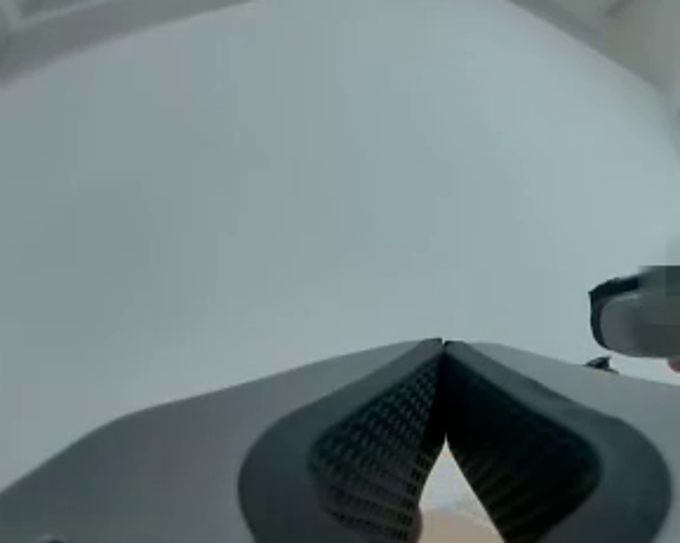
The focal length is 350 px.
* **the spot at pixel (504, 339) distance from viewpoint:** 756 millimeters
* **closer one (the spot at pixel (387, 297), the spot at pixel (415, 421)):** the spot at pixel (415, 421)
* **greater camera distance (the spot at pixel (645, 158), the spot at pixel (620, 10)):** the spot at pixel (620, 10)
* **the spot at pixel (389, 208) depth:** 742 millimeters
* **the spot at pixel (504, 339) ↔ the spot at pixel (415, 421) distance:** 749 millimeters
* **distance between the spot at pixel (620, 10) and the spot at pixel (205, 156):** 3319 millimeters
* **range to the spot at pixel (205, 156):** 653 millimeters
